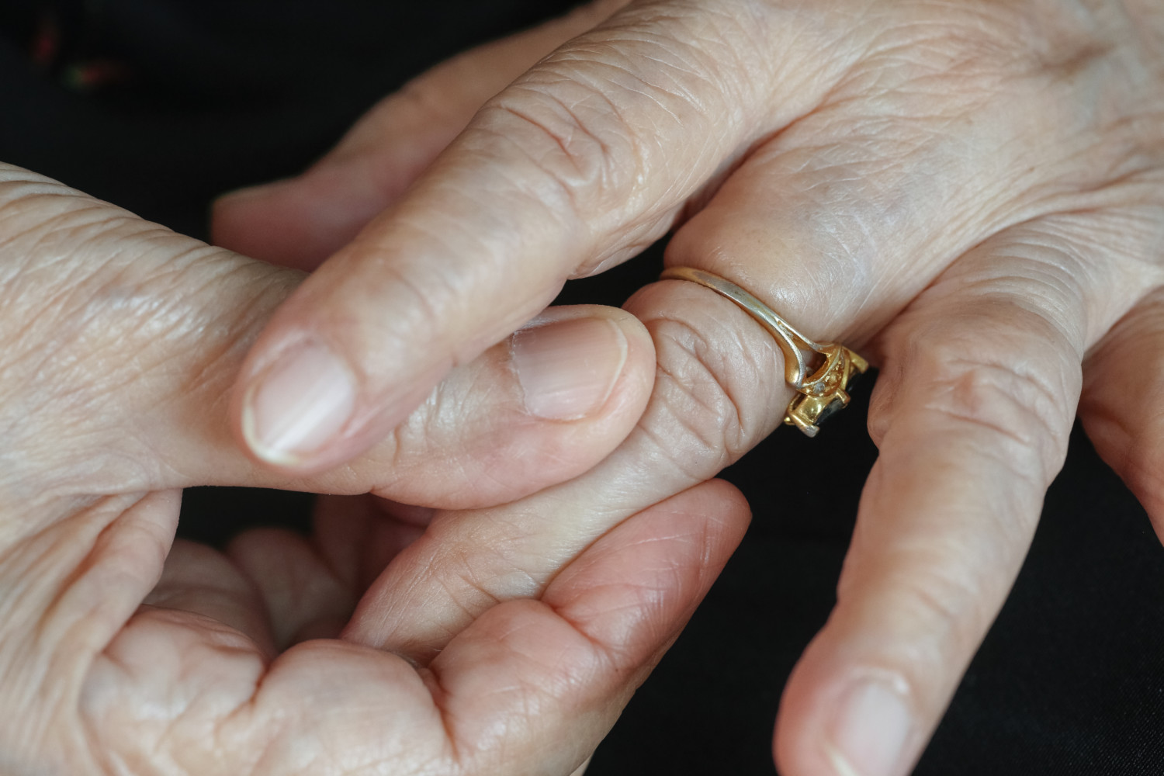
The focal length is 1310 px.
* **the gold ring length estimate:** 0.023 m
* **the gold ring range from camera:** 0.136 m
